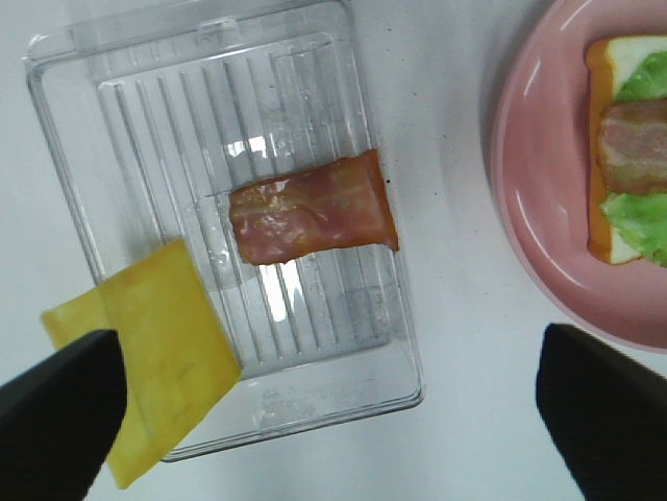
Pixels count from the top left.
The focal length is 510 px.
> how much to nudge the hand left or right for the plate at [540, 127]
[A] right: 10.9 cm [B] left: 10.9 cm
A
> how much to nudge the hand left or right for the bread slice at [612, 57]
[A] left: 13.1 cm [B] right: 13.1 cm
B
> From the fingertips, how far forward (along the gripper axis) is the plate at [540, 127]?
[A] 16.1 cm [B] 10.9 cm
A
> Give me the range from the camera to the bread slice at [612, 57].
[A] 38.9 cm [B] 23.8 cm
B
